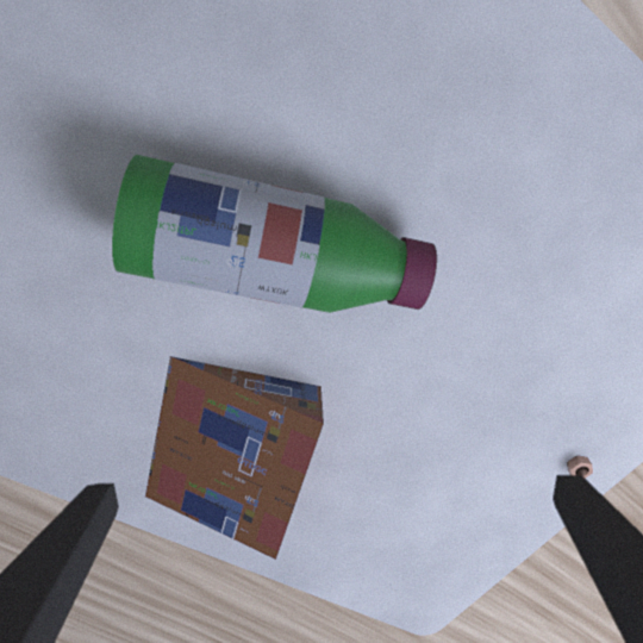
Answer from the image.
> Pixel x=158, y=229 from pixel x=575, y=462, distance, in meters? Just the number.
0.272
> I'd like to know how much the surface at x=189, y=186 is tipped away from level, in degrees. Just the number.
61
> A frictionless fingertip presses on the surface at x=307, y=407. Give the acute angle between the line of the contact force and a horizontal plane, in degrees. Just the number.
0
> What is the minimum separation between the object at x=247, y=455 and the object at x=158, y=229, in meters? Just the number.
0.058
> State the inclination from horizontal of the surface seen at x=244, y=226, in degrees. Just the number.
32
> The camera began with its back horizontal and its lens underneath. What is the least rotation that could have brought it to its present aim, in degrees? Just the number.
29
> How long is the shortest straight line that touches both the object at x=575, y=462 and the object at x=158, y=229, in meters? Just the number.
0.162
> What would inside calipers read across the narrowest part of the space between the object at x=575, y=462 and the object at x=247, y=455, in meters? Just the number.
0.159
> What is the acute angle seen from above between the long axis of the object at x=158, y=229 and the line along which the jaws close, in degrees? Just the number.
15
